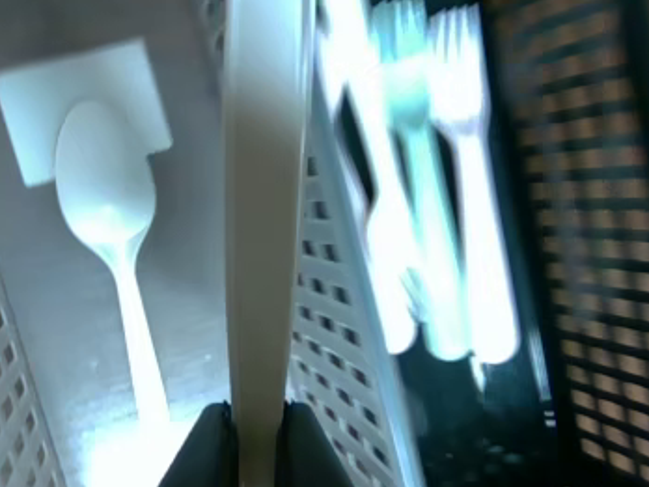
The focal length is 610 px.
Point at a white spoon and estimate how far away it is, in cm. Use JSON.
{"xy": [101, 170], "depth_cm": 24.3}
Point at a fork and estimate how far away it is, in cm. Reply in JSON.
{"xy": [457, 79], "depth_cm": 26.4}
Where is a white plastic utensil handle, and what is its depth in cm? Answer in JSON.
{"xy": [142, 357], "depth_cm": 25.2}
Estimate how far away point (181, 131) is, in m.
0.251
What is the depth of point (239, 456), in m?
0.085
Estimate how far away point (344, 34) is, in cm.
25.4
